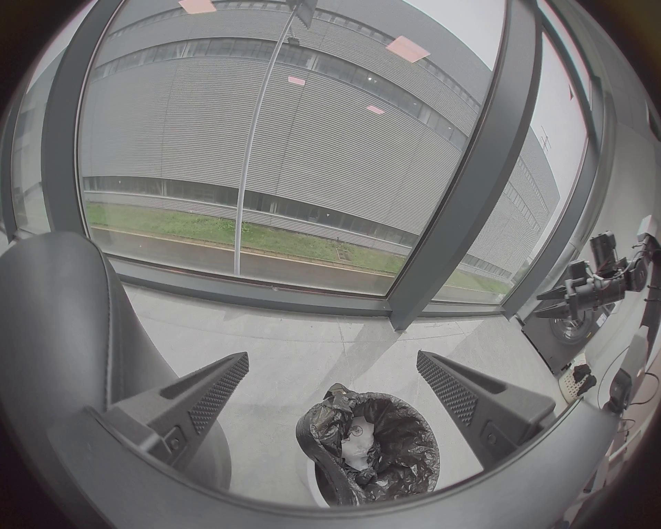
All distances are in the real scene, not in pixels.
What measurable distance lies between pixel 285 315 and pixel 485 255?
109.9cm

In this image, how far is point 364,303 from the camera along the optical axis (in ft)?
2.515

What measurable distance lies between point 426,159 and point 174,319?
3.221 ft

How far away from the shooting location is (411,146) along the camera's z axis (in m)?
0.465

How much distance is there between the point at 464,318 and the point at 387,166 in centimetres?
111.3

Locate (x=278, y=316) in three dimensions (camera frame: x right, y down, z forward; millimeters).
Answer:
(-190, 185, 626)

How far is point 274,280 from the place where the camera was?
0.679 meters

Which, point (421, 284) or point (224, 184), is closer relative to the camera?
point (224, 184)

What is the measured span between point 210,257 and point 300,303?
370 millimetres

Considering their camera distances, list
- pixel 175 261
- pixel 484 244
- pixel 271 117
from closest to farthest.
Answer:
pixel 271 117
pixel 175 261
pixel 484 244

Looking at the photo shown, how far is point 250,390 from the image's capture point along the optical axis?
1.289 feet

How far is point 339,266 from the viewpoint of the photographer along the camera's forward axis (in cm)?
69.7

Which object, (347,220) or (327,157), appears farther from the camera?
(347,220)

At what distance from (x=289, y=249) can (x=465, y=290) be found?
43.58 inches

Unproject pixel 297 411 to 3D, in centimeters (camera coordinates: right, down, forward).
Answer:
(-8.7, 38.5, 38.7)

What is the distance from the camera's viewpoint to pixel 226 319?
538 millimetres

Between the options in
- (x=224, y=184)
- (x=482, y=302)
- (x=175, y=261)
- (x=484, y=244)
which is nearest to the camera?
(x=224, y=184)

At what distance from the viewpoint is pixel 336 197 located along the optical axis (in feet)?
1.763

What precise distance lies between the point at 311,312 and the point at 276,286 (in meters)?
0.167

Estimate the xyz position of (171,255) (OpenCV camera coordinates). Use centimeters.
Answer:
(-59.3, -3.7, 52.8)

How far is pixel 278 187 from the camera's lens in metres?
0.487

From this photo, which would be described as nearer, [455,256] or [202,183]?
[202,183]

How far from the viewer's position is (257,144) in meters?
0.404
